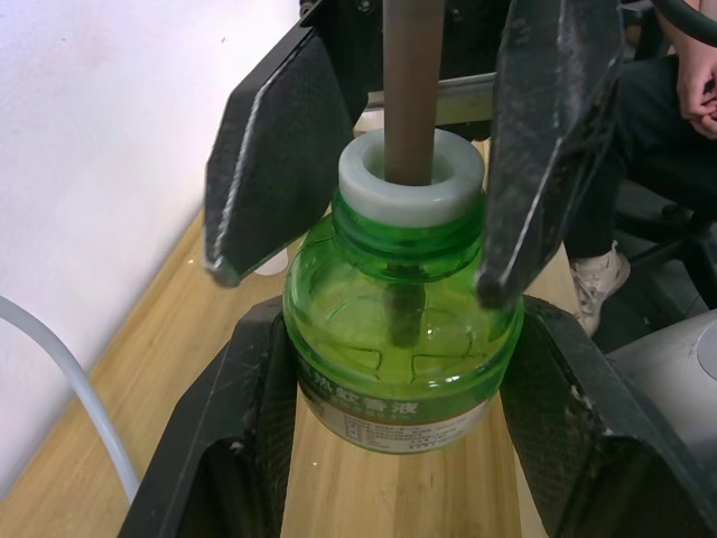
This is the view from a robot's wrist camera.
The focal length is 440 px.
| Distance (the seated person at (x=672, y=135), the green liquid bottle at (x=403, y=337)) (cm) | 100.5 |
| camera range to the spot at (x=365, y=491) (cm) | 24.2 |
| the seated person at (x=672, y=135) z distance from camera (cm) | 83.2 |
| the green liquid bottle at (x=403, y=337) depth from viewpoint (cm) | 6.5 |
